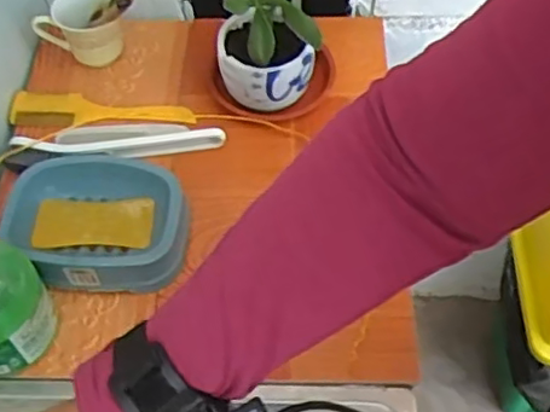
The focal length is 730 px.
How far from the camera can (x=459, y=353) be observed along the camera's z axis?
1.315m

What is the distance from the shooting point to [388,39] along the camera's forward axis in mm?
860

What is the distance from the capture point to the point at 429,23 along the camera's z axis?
2.809ft

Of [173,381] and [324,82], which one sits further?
[324,82]

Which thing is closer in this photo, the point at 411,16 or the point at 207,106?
the point at 207,106

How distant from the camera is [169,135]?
2.330 feet

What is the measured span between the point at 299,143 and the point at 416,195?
0.376m

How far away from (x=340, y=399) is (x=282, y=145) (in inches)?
10.06

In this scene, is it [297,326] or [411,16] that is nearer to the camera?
[297,326]

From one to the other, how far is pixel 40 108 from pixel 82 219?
0.574ft

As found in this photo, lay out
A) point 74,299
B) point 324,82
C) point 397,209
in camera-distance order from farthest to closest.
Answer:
point 324,82
point 74,299
point 397,209

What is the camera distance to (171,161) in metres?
0.713

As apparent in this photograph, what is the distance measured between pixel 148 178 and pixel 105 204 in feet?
0.159

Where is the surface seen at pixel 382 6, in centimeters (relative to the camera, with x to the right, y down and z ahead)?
(12.4, -23.0, 83.6)

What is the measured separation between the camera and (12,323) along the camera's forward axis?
556mm

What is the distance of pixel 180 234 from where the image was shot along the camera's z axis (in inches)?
24.84

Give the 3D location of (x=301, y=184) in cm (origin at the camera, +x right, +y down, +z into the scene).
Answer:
(1.3, -1.1, 36.5)

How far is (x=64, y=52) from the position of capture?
2.623 feet

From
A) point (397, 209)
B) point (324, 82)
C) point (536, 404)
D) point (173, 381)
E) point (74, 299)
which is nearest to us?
point (397, 209)

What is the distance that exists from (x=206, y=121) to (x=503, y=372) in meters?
0.858

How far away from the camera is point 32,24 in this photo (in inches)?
30.74

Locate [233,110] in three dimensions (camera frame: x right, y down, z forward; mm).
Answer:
(-41, -96, 730)

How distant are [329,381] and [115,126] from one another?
1.124 ft
